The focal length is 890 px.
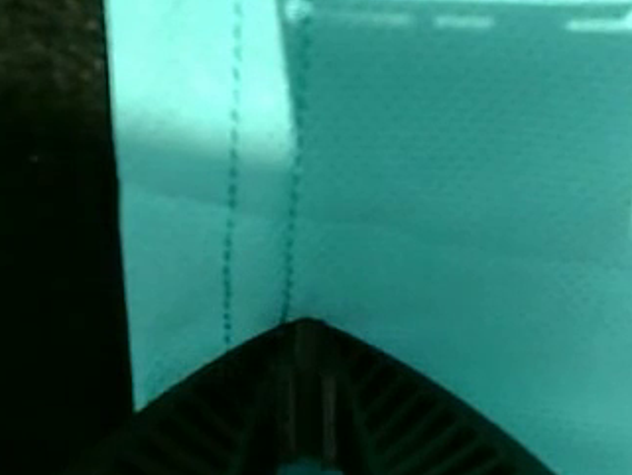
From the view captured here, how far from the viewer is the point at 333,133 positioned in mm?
119

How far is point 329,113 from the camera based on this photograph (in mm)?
117

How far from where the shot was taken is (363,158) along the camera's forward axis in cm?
12.0

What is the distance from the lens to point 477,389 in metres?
0.134

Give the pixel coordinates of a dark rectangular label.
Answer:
(465, 123)

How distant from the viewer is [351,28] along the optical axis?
4.45 inches

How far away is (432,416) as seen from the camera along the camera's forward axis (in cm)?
10.3

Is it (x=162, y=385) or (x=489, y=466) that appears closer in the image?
(x=489, y=466)

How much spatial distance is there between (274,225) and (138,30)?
0.102 feet

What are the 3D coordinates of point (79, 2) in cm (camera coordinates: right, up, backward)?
(-2.9, 2.9, -11.2)

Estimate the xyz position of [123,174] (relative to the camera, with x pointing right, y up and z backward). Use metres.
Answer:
(-0.025, 0.008, -0.121)

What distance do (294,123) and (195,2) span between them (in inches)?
0.76

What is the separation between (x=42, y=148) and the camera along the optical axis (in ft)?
0.393

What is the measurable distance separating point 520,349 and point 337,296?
2.8 cm

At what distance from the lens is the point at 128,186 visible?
0.400 feet

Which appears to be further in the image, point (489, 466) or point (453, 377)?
point (453, 377)
